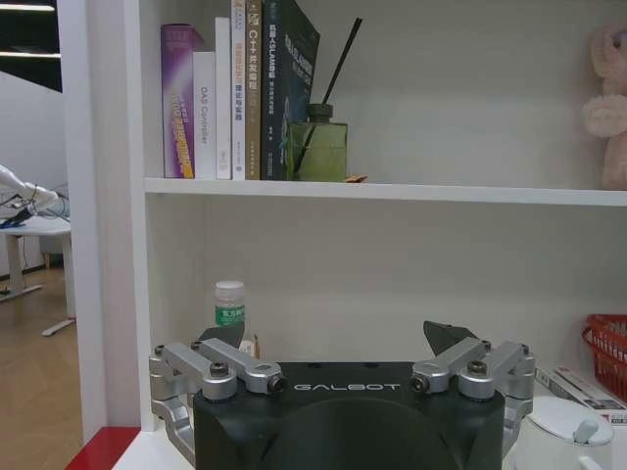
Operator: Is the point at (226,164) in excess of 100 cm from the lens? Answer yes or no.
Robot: no
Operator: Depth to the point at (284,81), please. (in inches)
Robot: It's roughly 21.1 in from the lens.
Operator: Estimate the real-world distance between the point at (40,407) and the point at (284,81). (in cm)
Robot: Around 209.1 cm, point to point.
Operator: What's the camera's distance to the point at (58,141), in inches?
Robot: Around 177.1 in.
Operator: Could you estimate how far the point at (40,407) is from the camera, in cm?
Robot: About 183.9 cm from the camera.
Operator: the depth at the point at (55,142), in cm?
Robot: It's roughly 448.5 cm from the lens.
